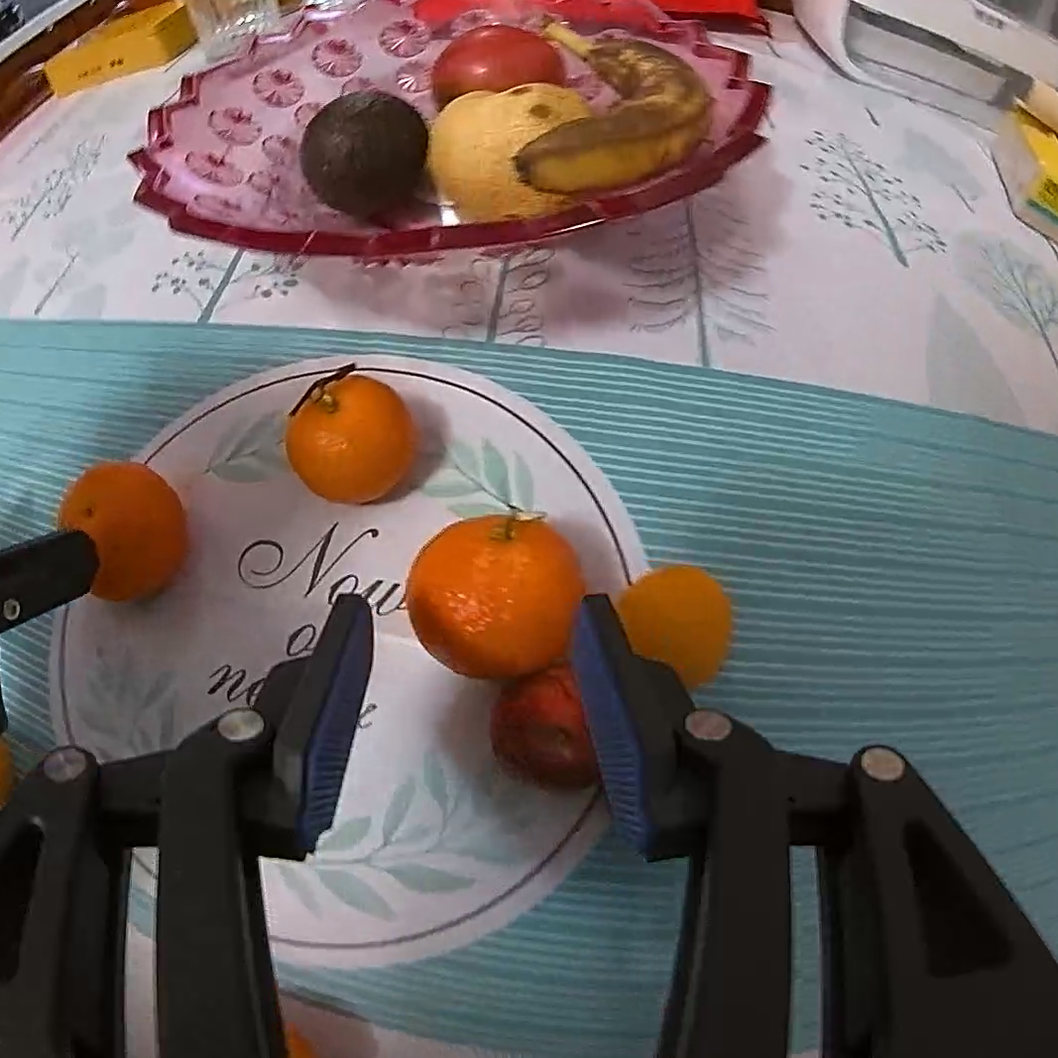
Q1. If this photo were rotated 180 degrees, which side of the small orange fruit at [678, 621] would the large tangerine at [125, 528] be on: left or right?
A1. right

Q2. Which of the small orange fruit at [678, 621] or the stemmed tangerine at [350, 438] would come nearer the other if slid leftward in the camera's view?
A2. the small orange fruit

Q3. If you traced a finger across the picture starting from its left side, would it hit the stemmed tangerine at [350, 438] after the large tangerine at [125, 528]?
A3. yes

